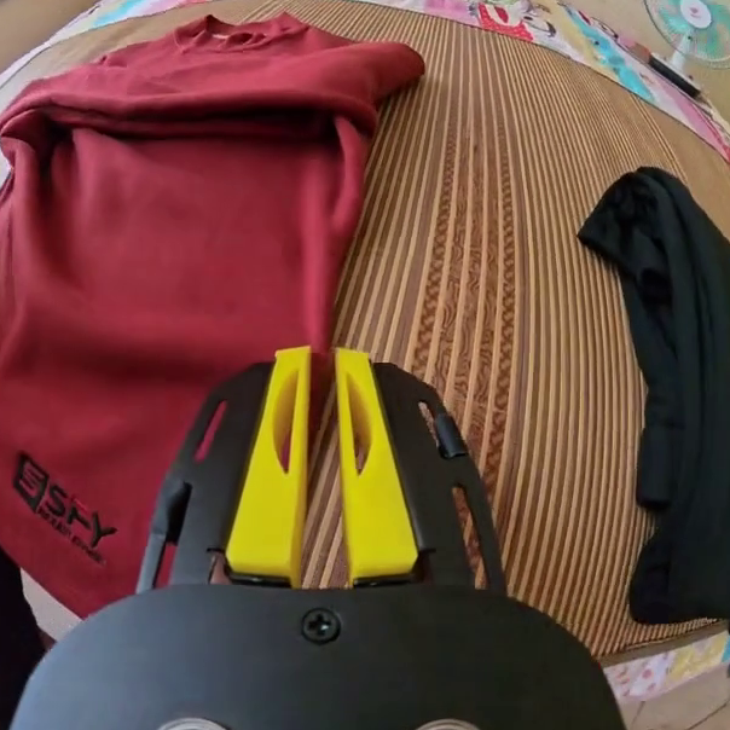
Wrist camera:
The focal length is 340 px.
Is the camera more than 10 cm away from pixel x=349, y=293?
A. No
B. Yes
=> B. Yes
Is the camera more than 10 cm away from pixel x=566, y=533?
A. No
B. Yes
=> B. Yes
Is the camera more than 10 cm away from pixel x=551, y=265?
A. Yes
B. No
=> A. Yes
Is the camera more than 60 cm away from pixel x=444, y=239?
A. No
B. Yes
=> A. No
